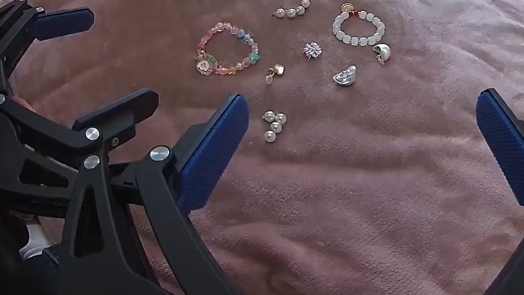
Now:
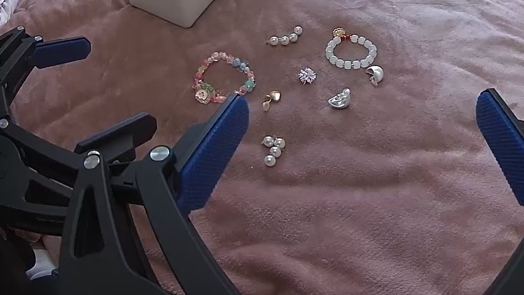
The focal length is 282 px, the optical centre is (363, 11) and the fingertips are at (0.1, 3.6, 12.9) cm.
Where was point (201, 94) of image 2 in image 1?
[203, 65]
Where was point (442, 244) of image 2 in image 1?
[440, 233]
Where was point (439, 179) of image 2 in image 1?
[442, 166]
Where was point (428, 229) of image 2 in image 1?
[427, 217]
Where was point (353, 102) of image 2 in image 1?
[358, 80]
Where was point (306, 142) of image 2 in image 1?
[308, 119]
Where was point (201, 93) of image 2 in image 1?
[203, 64]
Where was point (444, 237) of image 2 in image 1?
[443, 226]
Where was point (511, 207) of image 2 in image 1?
[511, 200]
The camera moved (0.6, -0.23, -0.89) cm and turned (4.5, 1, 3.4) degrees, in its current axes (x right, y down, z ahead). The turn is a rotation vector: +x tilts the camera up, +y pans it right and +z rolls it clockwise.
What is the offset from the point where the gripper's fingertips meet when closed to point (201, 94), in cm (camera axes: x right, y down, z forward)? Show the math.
Match in image 1: (203, 65)
Lens distortion: too large to triangulate
Depth: about 28.0 cm
Right of the camera: about -19.0 cm
Down from the camera: about 9.7 cm
Offset = (right, down, depth) - fingertips = (-19.0, 9.7, 28.0) - (0.1, 3.6, 12.9) = (-19.1, 6.1, 15.1) cm
Between the fingers? no
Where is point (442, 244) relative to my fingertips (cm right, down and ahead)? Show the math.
Match in image 1: (440, 233)
Lens distortion: too large to triangulate
Depth: about 17.0 cm
Right of the camera: about 6.6 cm
Down from the camera: about 19.7 cm
Offset = (right, down, depth) - fingertips = (6.6, 19.7, 17.0) - (0.1, 3.6, 12.9) = (6.5, 16.1, 4.1) cm
Between the fingers? no
